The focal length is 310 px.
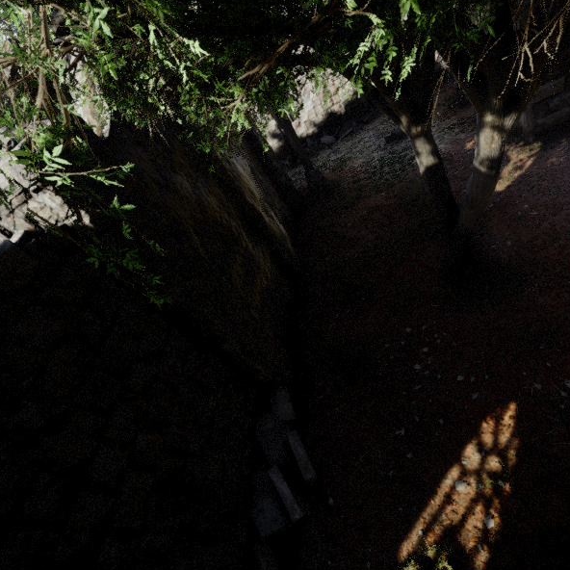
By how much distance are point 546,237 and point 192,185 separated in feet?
25.6

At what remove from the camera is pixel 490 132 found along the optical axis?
4267 millimetres

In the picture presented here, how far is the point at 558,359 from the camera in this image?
506 centimetres

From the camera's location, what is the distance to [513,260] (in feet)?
22.2

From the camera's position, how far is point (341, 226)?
11567 mm

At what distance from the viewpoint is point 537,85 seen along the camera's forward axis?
12.6 ft

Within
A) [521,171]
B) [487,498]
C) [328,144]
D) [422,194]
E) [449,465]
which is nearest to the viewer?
[487,498]

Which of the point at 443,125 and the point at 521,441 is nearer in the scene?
the point at 521,441

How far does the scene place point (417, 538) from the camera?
4.46 m

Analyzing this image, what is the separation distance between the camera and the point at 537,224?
7.05m

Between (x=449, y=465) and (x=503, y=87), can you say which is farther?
(x=449, y=465)

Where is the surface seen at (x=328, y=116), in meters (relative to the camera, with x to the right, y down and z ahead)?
(2.68, -10.40, 19.00)

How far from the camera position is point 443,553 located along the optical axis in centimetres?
406

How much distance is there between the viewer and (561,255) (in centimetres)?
625

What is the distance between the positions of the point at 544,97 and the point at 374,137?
844 cm

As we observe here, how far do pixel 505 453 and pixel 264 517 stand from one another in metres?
3.78

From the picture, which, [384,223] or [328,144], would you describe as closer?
[384,223]

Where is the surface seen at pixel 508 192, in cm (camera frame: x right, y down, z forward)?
(600, -250, 826)

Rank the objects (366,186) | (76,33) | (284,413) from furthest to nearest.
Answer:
(366,186) → (284,413) → (76,33)

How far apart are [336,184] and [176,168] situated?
936cm

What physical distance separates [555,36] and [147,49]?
13.6 feet

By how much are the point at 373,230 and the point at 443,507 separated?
775 cm

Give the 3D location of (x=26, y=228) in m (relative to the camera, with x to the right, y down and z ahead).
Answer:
(-3.16, -0.69, 3.78)
